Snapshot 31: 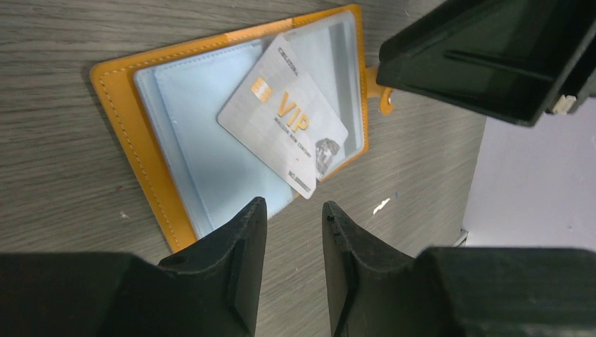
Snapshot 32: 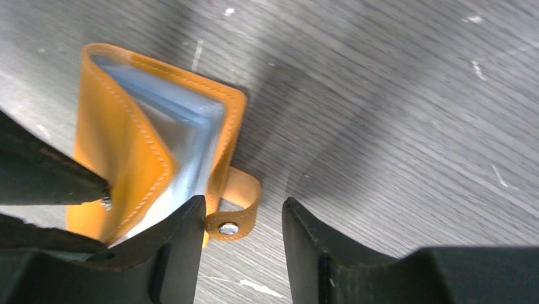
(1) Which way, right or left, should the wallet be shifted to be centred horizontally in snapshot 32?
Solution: right
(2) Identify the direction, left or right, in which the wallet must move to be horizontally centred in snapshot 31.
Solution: right
